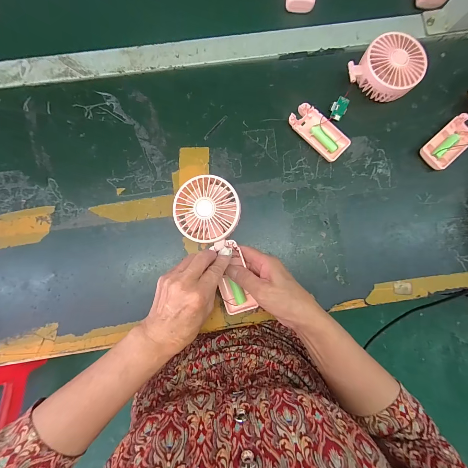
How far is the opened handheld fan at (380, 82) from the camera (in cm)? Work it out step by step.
Edge pixels: (307, 143), (418, 40)
Actual size ~ 22.2 cm
Apparent size = sqrt((418 - 307)**2 + (143 - 40)**2) = 151 px
Focal length ~ 240 px
Distance = focal length * actual size / apparent size = 240 * 22.2 / 151 = 35.3 cm
